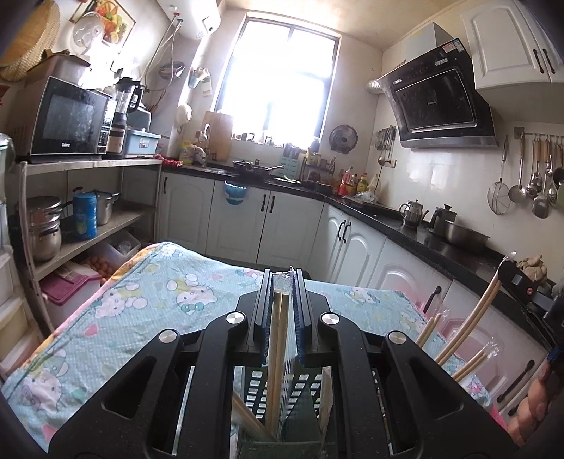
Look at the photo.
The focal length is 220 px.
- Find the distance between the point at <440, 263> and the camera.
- It's 50.1 centimetres away.
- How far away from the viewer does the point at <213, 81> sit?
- The camera is 175.2 centimetres from the point at <213, 81>.
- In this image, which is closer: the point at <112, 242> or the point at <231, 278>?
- Should be the point at <231, 278>.
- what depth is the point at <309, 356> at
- Somewhere near 6.4 centimetres.
